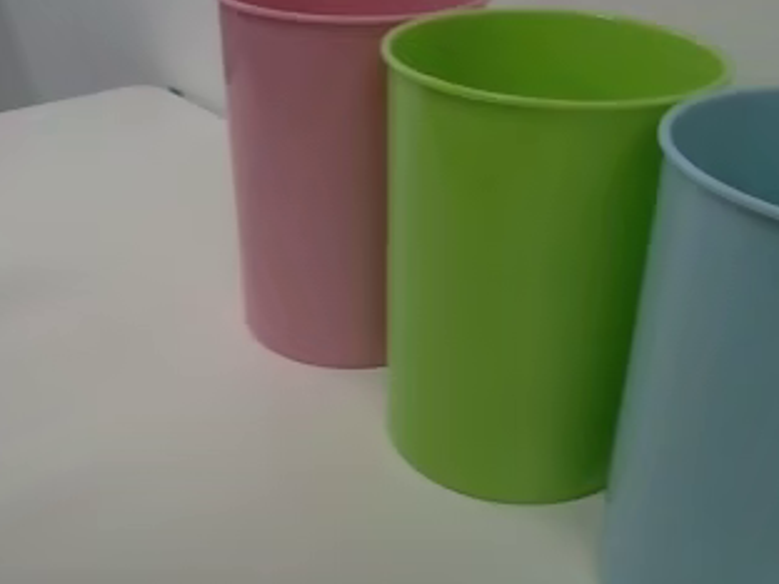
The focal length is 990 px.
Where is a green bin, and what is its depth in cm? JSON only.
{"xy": [520, 185], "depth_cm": 42.1}
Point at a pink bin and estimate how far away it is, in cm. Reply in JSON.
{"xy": [303, 73], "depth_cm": 53.0}
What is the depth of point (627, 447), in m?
0.438
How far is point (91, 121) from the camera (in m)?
1.025
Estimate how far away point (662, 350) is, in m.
0.390
